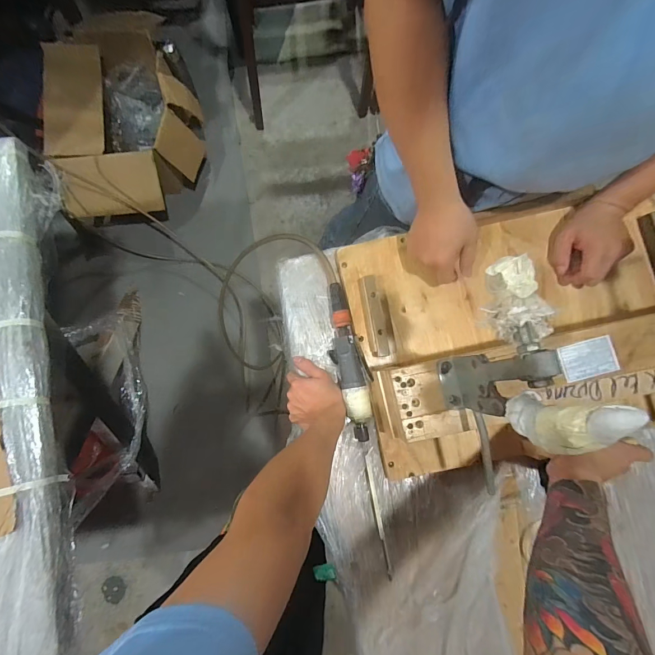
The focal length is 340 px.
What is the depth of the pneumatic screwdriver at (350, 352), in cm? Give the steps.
Edge pixels: (329, 294), (368, 436)
True size across the line of sight ≈ 24.5 cm
Size in pixels = sqrt((368 - 329)^2 + (436 - 294)^2) = 147 px
Distance = focal length * true size / size in pixels = 340 * 24.5 / 147 = 56.7 cm
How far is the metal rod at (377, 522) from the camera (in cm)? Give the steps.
Edge pixels: (365, 451), (390, 580)
True size across the line of sight ≈ 21.2 cm
Size in pixels = sqrt((390 - 365)^2 + (580 - 451)^2) = 131 px
Distance = focal length * true size / size in pixels = 340 * 21.2 / 131 = 55.0 cm
